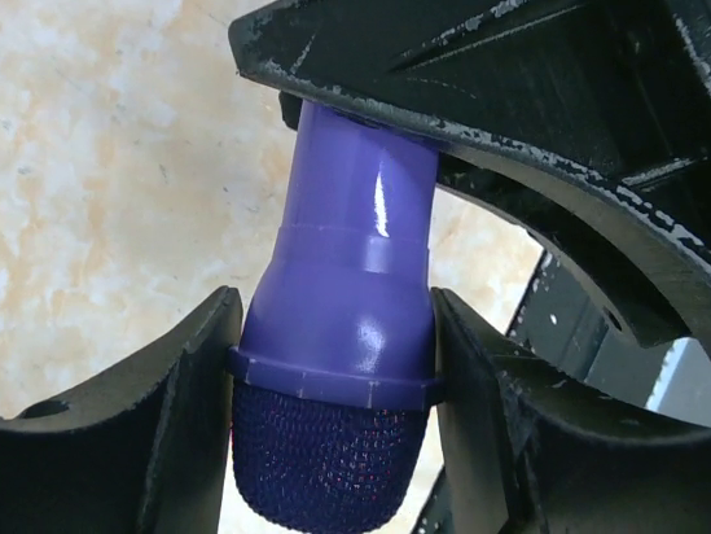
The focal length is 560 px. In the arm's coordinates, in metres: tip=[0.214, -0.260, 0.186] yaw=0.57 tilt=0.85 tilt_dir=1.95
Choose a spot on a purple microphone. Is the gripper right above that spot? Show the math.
Purple microphone: pixel (333, 355)
Where the gripper would land: (336, 295)
Gap right in the picture ≈ -0.009 m
Gap up in the picture ≈ -0.006 m
Picture right, in the arm's axes = (cos(yaw), sin(yaw)) = (cos(0.57), sin(0.57)) = (0.842, 0.540)
Picture up, in the arm's axes = (-sin(yaw), cos(yaw)) = (-0.540, 0.842)
Move = gap right × picture right + gap up × picture up = -0.009 × (0.842, 0.540) + (-0.006) × (-0.540, 0.842) = (-0.004, -0.010) m
New position = tip + move = (0.214, -0.260) + (-0.004, -0.010) = (0.210, -0.270) m
Distance to move = √((-0.004)² + (-0.010)²) = 0.011 m
Lined up (within 0.02 m)? 0.011 < 0.02, so yes
